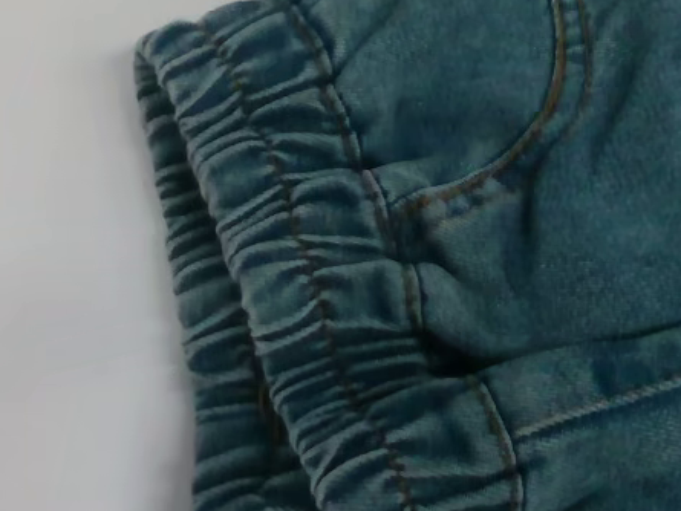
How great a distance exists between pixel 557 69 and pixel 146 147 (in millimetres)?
118

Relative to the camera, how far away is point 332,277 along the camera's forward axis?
23.1cm

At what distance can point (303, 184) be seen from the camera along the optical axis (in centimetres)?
24.2

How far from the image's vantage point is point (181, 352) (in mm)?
242

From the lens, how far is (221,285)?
0.24 m

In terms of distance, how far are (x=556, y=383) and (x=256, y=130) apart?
0.327ft

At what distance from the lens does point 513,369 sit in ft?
0.72

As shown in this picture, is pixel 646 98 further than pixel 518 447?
Yes

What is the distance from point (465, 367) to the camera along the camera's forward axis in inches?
9.11

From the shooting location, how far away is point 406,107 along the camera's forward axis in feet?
0.85

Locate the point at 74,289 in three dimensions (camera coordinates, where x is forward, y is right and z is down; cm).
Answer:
(24.6, -7.0, 0.9)

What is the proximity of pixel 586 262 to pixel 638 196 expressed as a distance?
0.088 feet

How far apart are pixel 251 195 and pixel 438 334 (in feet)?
0.19

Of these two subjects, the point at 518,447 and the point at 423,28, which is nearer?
the point at 518,447

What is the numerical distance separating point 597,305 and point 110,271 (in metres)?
0.13

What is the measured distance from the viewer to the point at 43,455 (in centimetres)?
23.3

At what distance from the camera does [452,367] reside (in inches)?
9.09

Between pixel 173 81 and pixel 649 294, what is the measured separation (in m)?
0.14

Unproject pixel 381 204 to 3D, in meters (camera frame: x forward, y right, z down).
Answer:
(0.244, 0.011, -0.013)

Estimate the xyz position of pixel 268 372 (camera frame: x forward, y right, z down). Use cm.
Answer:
(22.7, -1.8, 2.9)
